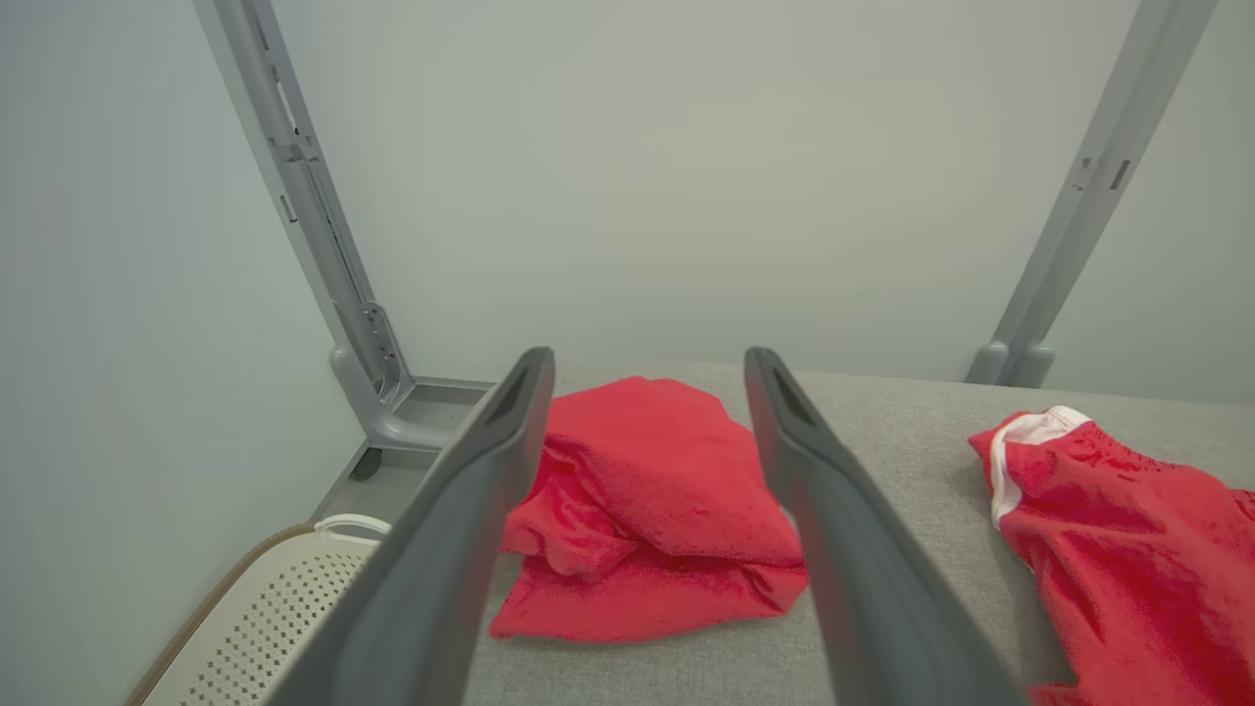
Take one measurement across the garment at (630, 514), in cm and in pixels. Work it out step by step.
Actual size ≈ 13.2 cm
Edge pixels: (607, 385), (654, 638)
Size in the image = √((654 - 607)² + (638 - 385)²) = 257 px
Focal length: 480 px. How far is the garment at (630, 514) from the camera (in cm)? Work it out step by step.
Depth = focal length · actual size / size in the image = 480 · 13.2 / 257 = 24.7 cm
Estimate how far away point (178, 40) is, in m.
0.438
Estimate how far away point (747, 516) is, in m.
0.237
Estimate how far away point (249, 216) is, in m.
0.533
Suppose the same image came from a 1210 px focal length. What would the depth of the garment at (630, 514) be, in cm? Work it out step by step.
Depth = focal length · actual size / size in the image = 1210 · 13.2 / 257 = 62.1 cm
